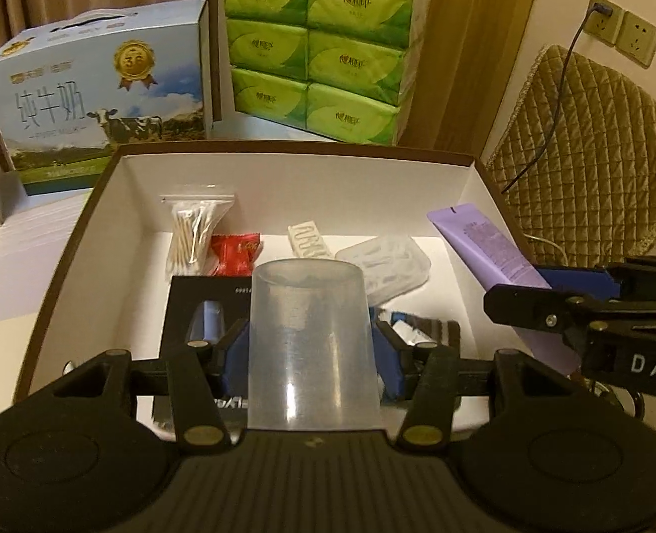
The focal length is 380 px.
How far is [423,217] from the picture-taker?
390mm

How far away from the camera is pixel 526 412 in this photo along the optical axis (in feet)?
0.210

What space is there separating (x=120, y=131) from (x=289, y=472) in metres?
0.429

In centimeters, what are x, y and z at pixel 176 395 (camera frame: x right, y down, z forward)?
(-3.3, 2.9, 7.5)

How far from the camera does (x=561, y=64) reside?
55.7 centimetres

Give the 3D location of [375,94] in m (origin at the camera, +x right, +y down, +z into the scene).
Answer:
(0.063, -0.218, 0.440)

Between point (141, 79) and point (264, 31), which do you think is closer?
point (141, 79)

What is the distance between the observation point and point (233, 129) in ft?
1.707

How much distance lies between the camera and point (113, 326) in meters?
0.289

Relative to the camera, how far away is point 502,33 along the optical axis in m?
0.627

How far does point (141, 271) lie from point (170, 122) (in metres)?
0.170

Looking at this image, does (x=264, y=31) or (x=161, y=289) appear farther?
(x=264, y=31)

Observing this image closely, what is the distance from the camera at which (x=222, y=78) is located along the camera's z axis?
1.733 feet

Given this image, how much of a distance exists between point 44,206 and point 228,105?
0.326 meters

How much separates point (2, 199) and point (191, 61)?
0.341m

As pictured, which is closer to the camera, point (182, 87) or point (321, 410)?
point (321, 410)

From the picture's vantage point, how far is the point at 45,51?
25.9cm

